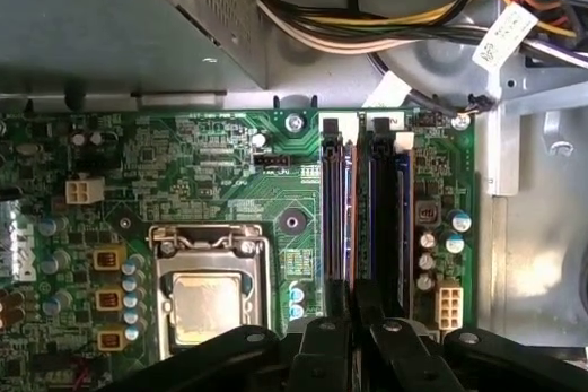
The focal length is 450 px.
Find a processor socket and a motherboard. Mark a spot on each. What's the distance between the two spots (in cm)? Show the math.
Processor socket: at (211, 267), depth ≈ 19.5 cm
Motherboard: at (126, 237), depth ≈ 19.9 cm
Gap across the image ≈ 4.1 cm
Depth gap = 19.9 − 19.5 = 0.4 cm
Distance = √(gap across the image² + depth gap²) = √(4.1² + 0.4²) = 4.1 cm
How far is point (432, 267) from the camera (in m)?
0.190
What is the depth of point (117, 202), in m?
0.198
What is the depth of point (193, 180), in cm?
19.7
